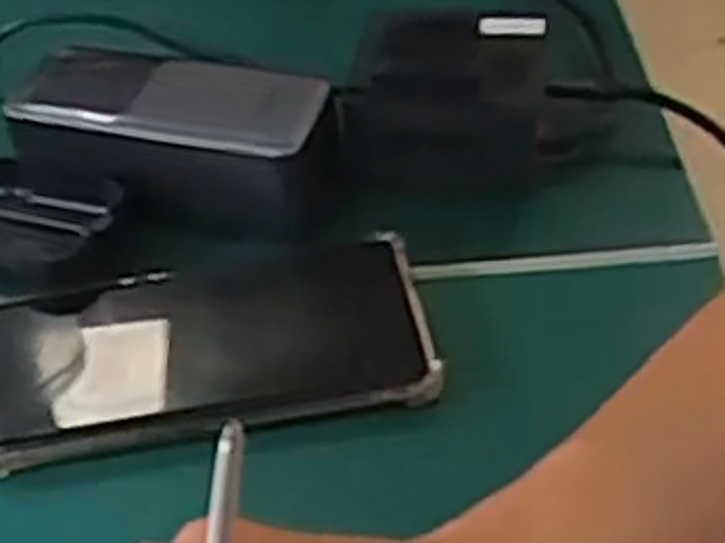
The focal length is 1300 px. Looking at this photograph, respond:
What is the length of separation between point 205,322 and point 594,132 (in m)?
0.190

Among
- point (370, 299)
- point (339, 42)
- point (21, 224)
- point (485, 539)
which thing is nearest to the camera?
point (485, 539)

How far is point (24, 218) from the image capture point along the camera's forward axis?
0.536m

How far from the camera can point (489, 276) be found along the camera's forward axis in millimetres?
504

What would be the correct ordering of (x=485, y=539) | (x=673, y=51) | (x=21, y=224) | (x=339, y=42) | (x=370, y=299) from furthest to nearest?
1. (x=339, y=42)
2. (x=673, y=51)
3. (x=21, y=224)
4. (x=370, y=299)
5. (x=485, y=539)

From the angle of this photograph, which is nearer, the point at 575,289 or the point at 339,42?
the point at 575,289

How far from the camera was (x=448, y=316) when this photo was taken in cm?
50.9

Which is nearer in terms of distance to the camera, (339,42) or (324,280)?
(324,280)

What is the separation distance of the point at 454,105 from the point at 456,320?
8.4 centimetres

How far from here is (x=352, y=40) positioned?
0.816 metres

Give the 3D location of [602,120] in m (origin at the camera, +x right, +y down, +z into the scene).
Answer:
(0.101, -0.064, 0.557)

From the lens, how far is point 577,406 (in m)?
0.526

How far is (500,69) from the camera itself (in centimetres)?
52.5

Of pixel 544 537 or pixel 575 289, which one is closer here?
pixel 544 537

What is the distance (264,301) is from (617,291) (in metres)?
0.137

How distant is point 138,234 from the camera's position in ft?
1.748

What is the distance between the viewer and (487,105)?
512mm

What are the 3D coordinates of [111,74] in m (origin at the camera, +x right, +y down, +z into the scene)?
(-0.105, -0.082, 0.533)

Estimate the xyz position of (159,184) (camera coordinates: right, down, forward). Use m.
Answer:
(-0.081, -0.035, 0.516)

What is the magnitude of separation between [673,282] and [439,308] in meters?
0.090

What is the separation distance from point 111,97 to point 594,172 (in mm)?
202

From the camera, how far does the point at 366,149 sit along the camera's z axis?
1.694ft

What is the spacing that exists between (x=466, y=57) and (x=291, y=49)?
308 millimetres
